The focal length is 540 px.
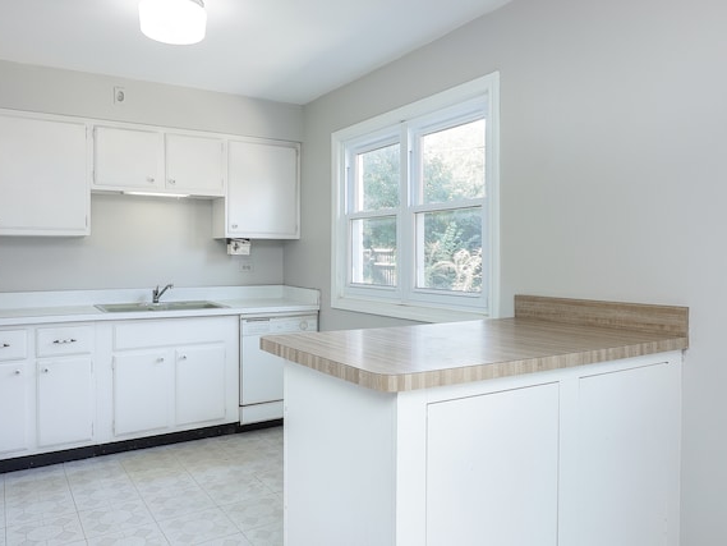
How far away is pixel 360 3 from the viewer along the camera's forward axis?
2.61 m

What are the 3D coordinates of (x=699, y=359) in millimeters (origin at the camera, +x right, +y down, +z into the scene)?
(1143, 296, 1862)

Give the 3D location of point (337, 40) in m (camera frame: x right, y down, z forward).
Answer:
(-0.15, -1.32, 3.06)

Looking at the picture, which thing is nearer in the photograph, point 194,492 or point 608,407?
point 608,407

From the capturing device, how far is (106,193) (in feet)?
12.8

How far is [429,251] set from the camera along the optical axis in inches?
126

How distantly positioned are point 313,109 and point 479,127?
6.06ft

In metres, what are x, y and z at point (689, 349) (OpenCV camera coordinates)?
(1.12, 0.26, 1.89)

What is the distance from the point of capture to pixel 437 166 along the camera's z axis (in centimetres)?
315

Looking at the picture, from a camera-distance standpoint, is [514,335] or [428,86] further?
[428,86]

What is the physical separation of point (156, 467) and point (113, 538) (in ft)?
2.87

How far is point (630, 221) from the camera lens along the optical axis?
6.76 ft

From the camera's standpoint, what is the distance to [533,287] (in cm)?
246

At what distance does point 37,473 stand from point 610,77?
3.64m

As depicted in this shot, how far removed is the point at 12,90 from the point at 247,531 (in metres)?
3.03

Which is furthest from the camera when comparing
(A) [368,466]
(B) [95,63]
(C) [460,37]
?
(B) [95,63]

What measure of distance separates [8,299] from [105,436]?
1.14m

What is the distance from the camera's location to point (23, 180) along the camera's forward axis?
3.38 metres

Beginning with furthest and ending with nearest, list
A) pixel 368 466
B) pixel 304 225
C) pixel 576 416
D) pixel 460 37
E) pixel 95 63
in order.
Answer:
pixel 304 225
pixel 95 63
pixel 460 37
pixel 576 416
pixel 368 466

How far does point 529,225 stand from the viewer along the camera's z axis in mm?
2477

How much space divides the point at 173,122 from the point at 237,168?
0.56m

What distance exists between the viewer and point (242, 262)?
14.8 ft
